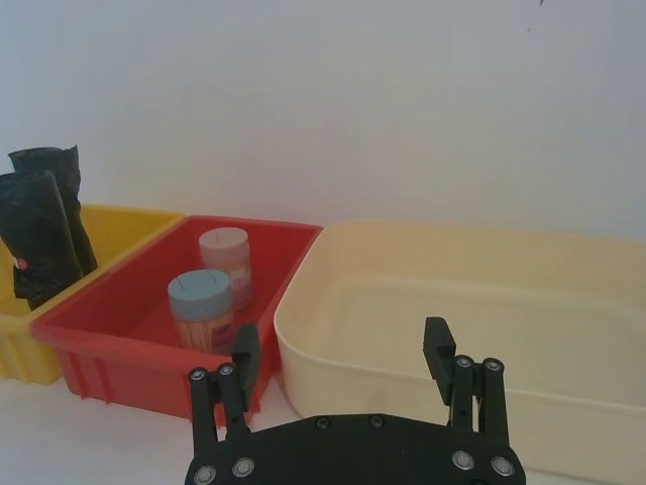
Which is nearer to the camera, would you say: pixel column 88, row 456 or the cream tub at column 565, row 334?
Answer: Pixel column 88, row 456.
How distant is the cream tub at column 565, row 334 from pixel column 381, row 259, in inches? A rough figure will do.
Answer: Roughly 8 inches.
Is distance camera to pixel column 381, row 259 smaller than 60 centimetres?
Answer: Yes.
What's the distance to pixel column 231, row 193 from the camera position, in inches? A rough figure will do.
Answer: Roughly 22 inches.
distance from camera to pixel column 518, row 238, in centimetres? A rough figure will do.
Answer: Roughly 44 centimetres.
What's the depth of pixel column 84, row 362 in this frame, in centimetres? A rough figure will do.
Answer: Roughly 29 centimetres.
